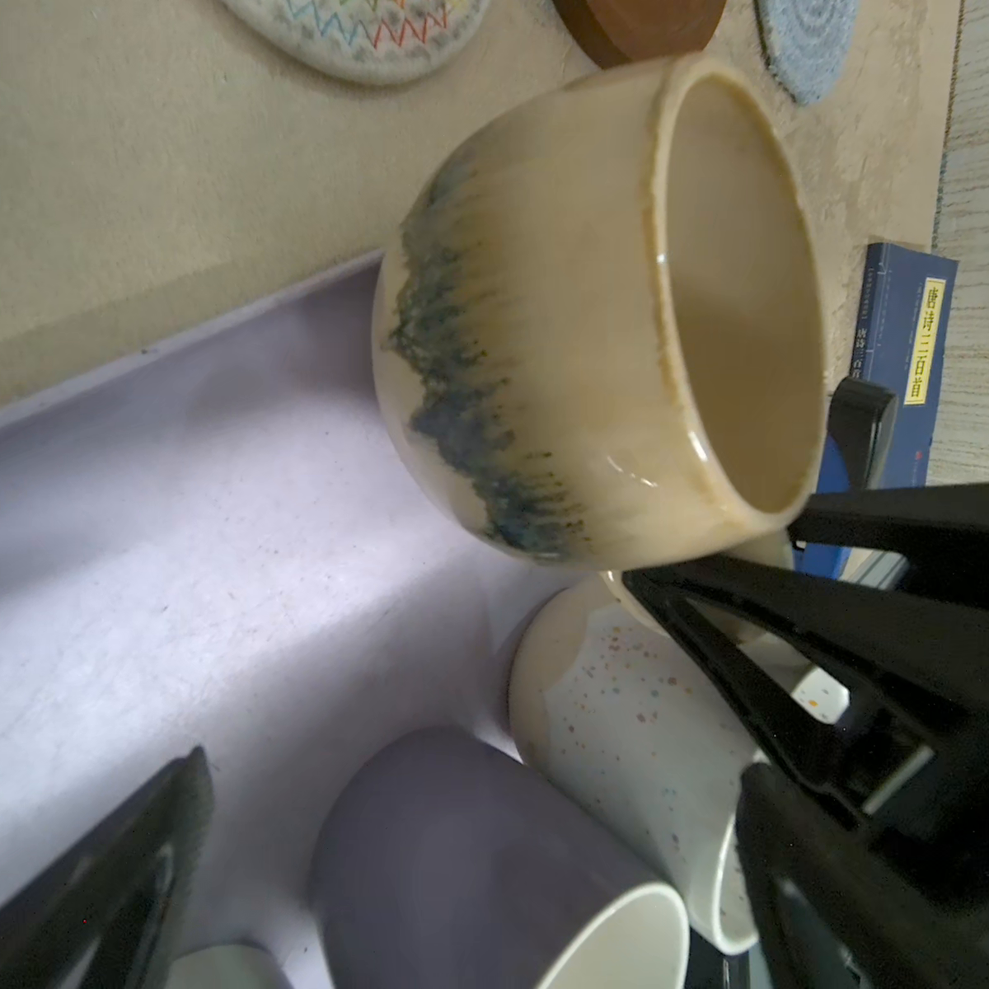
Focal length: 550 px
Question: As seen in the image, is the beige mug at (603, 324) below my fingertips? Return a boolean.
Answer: false

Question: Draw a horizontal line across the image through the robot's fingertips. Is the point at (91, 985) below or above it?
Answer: below

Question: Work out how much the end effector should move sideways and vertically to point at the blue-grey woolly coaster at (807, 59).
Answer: right: 16.6 cm / up: 13.9 cm

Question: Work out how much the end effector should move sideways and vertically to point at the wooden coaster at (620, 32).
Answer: right: 4.9 cm / up: 13.0 cm

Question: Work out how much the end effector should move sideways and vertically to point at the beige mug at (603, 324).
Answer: right: 2.0 cm / up: 6.9 cm

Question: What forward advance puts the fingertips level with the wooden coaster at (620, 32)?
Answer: about 16.9 cm

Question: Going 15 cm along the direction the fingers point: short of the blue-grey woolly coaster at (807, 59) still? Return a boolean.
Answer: true

